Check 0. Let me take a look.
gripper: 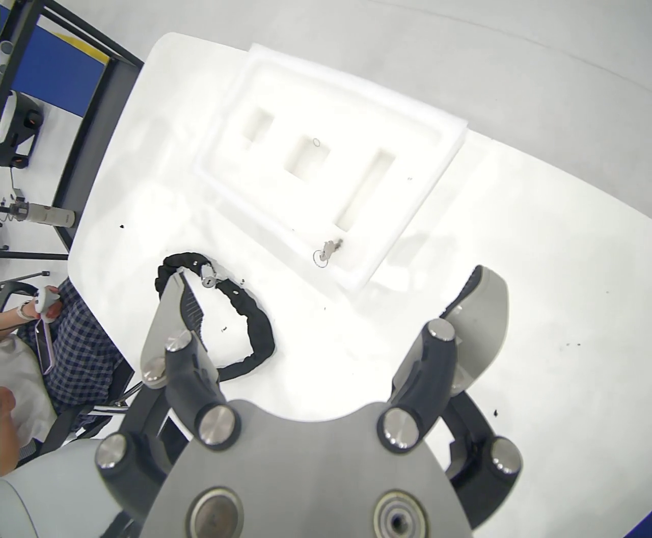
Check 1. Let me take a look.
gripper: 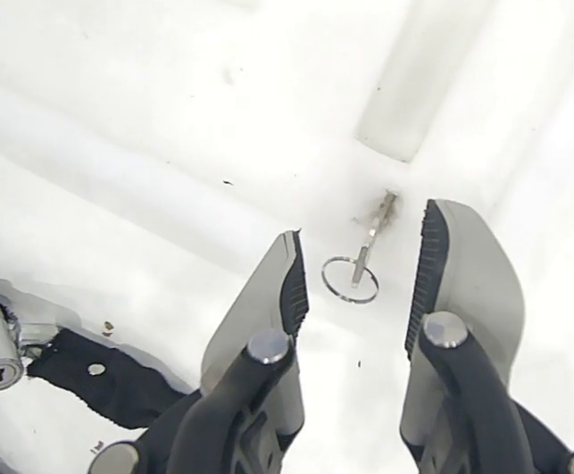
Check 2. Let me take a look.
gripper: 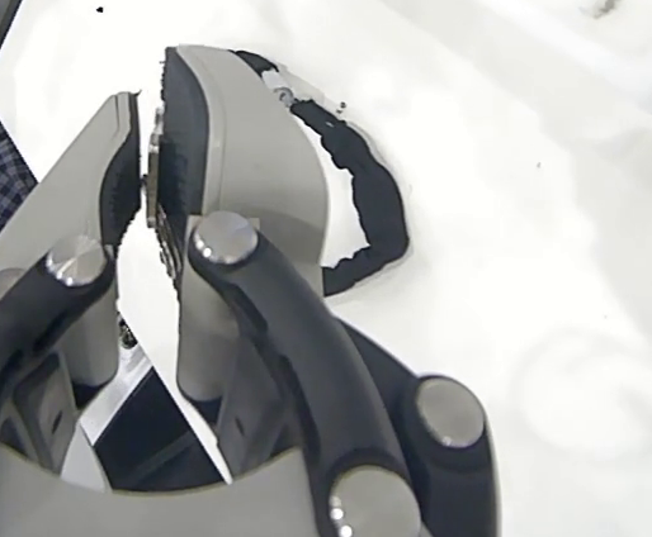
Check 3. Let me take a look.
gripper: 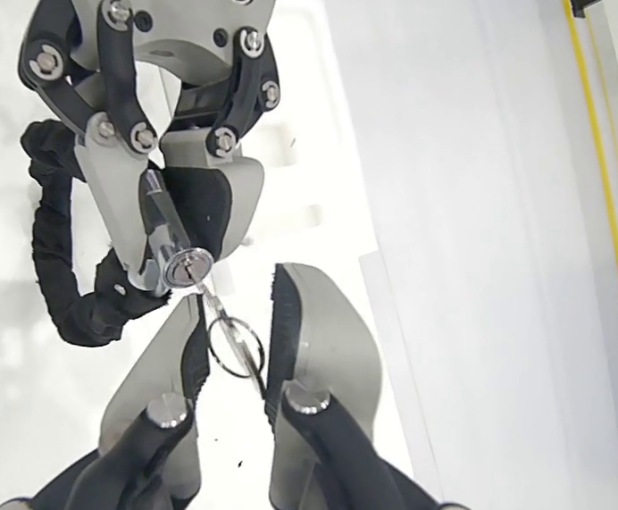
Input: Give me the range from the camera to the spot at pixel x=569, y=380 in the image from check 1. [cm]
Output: 18.1 centimeters.
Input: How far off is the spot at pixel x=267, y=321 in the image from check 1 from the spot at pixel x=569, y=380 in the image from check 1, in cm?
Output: 16.9 centimeters.
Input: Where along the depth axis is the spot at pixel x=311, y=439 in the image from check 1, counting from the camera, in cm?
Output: 23.0 centimeters.
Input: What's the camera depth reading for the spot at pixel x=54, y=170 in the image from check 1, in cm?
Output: 22.7 centimeters.
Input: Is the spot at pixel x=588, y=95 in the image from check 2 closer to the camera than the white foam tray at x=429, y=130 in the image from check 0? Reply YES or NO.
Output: NO.
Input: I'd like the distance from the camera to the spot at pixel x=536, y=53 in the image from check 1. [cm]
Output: 13.0 centimeters.
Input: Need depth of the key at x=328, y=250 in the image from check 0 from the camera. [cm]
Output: 27.5 centimeters.
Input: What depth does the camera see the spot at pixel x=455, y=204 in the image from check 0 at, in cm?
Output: 26.5 centimeters.
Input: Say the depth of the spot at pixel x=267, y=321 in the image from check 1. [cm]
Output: 9.8 centimeters.
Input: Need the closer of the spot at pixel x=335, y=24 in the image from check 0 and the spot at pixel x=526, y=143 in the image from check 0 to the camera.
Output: The spot at pixel x=526, y=143 in the image from check 0.
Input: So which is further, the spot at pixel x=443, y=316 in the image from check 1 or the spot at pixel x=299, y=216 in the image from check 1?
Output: The spot at pixel x=299, y=216 in the image from check 1.
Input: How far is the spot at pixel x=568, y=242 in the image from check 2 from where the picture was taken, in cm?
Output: 39.0 centimeters.
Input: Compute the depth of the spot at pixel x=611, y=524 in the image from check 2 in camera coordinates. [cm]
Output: 39.7 centimeters.
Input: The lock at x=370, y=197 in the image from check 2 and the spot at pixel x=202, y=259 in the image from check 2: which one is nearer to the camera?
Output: The spot at pixel x=202, y=259 in the image from check 2.
